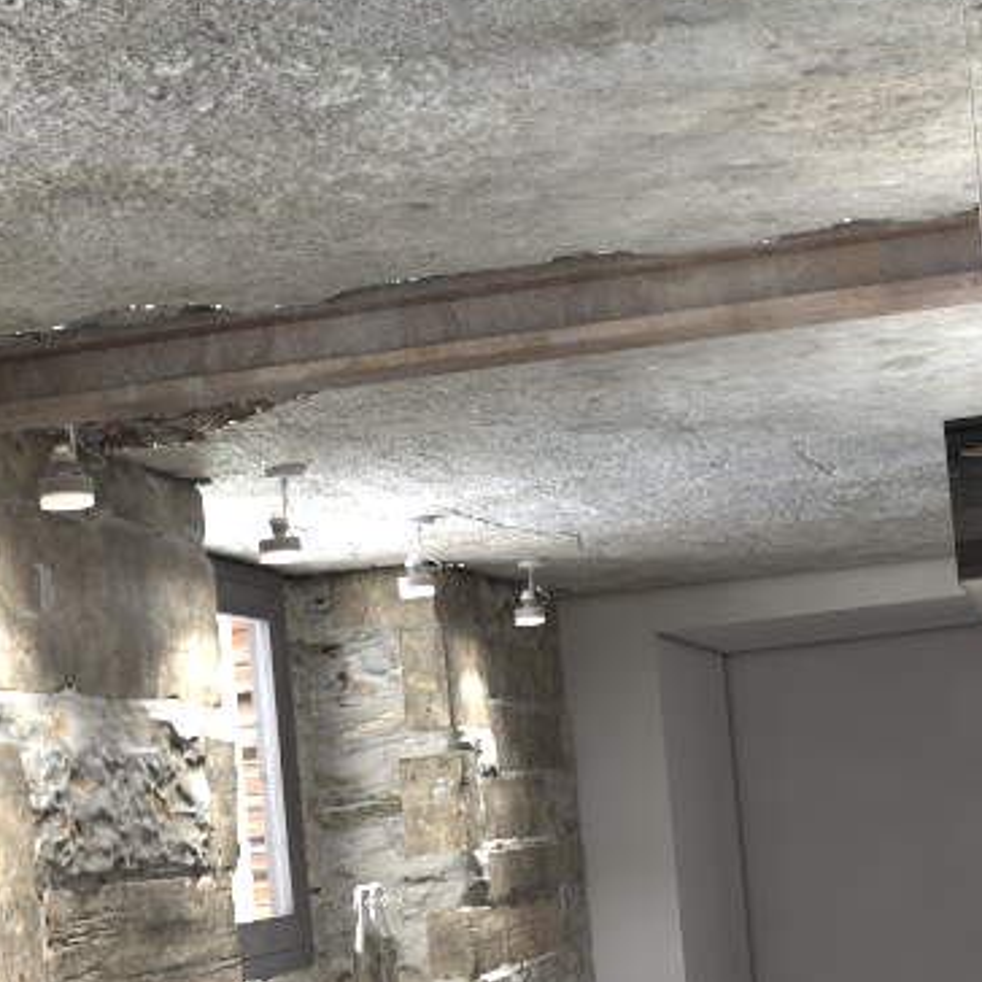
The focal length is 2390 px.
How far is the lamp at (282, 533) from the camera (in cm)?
426.1
